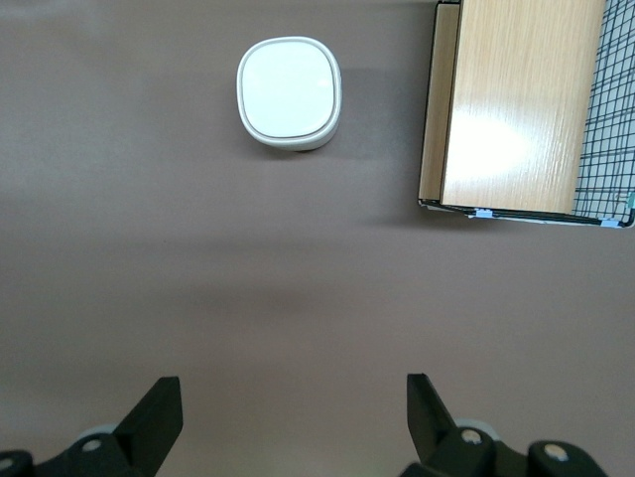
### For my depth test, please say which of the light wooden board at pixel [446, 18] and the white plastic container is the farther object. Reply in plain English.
The light wooden board, I'd say.

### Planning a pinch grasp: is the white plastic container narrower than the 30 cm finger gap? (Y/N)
Y

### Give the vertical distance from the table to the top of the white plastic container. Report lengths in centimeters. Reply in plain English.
It reaches 13.9 cm.

